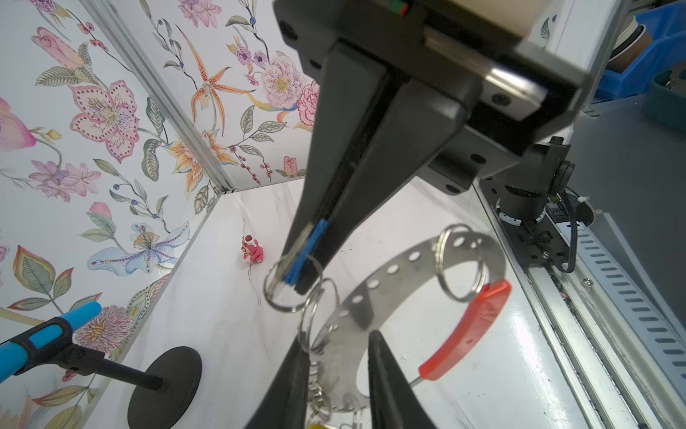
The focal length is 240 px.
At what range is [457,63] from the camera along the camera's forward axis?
0.07m

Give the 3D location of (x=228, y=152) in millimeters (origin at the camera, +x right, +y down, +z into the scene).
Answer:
(-354, -169, 770)

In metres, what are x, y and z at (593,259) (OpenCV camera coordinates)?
(0.368, 0.068, 0.348)

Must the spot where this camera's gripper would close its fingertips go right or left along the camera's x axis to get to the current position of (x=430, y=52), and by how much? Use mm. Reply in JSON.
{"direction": "right", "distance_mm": 27}

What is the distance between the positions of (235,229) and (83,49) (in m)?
0.47

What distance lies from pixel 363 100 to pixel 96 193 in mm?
679

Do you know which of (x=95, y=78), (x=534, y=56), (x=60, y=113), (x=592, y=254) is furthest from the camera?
(x=95, y=78)

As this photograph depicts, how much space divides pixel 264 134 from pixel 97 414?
64.3cm

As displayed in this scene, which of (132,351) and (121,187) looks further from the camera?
(121,187)

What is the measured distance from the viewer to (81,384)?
0.44 meters

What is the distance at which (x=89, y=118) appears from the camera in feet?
1.67

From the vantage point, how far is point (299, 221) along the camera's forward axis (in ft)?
0.28

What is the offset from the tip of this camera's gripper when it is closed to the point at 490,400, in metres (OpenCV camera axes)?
(0.177, 0.158, 0.185)

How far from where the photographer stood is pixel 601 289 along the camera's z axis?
0.32 meters

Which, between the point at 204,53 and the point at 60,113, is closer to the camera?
the point at 60,113

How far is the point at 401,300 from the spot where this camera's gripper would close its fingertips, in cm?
3.1

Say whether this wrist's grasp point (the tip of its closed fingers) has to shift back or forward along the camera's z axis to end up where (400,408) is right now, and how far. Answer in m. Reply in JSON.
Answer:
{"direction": "back", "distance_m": 0.034}

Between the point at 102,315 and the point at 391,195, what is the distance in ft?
2.22

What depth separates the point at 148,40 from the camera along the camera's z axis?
22.81 inches

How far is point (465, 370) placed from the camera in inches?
11.95

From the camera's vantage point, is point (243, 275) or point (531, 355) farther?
point (243, 275)

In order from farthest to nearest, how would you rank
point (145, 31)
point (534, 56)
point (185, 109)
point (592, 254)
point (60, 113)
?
point (185, 109), point (145, 31), point (60, 113), point (592, 254), point (534, 56)

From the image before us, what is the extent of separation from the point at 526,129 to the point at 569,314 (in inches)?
14.37

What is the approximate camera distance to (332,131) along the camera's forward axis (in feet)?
0.25

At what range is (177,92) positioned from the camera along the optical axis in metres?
0.66

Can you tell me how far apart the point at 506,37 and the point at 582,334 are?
391 millimetres

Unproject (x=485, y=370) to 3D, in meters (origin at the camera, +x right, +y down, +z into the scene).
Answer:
(0.182, 0.188, 0.298)
